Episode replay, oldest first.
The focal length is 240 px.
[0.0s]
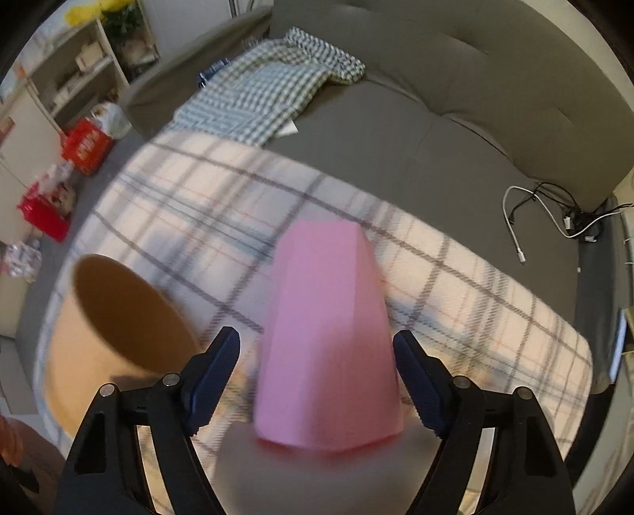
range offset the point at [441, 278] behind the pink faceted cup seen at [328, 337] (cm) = 6.7
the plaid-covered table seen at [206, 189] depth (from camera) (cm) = 17.1
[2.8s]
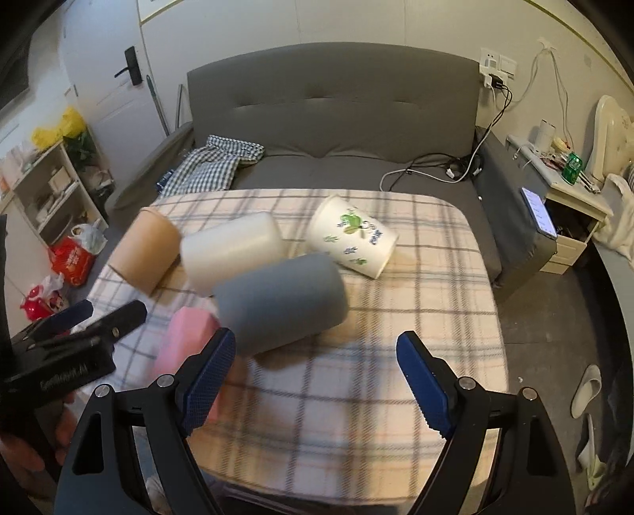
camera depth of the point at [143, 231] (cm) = 23.9
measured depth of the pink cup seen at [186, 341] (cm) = 17.8
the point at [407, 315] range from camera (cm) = 23.3
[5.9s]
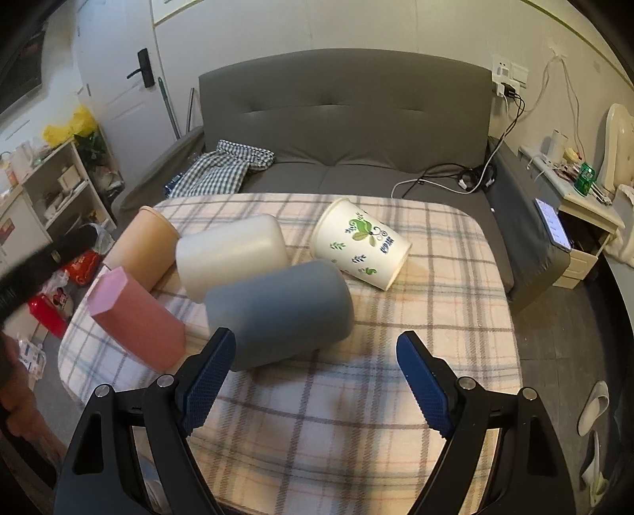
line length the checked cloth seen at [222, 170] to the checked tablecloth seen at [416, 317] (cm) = 79.4
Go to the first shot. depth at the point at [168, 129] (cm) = 43.6
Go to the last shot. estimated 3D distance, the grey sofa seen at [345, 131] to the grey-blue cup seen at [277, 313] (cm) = 80.7
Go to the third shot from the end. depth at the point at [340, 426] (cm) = 7.0
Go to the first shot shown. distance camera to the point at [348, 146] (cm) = 43.8
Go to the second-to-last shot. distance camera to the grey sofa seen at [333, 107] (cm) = 73.4
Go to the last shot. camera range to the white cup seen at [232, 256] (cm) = 20.8
